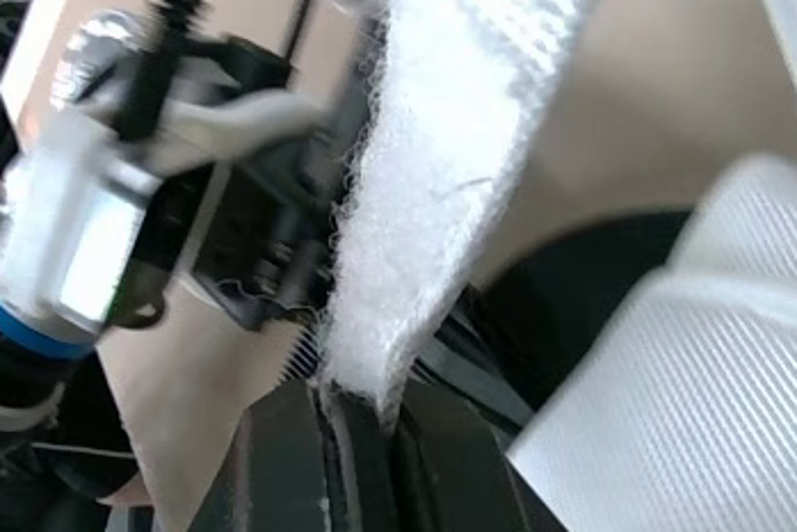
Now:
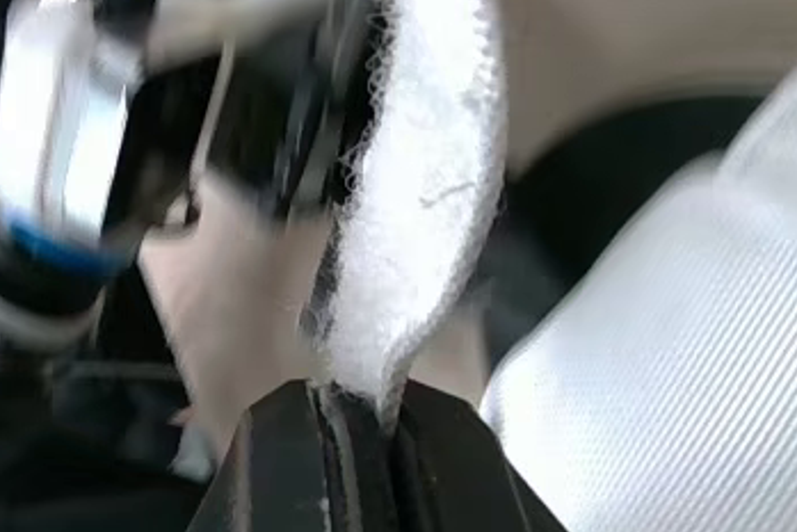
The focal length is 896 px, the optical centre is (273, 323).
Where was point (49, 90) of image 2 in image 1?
[62, 186]
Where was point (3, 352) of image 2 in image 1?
out of view
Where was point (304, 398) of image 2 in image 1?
on the gripper
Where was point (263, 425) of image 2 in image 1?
on the gripper
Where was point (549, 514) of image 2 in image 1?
on the gripper
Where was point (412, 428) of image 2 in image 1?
on the gripper
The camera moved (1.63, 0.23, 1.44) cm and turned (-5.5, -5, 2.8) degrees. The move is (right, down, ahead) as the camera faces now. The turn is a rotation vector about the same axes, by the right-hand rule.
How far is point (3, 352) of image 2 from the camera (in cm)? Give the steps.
Match in image 1: out of view, so can't triangulate
Depth ~ 34.8 cm
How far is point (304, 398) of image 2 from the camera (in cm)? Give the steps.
Match in image 1: it moves with the camera, so can't triangulate
Depth ~ 7.9 cm
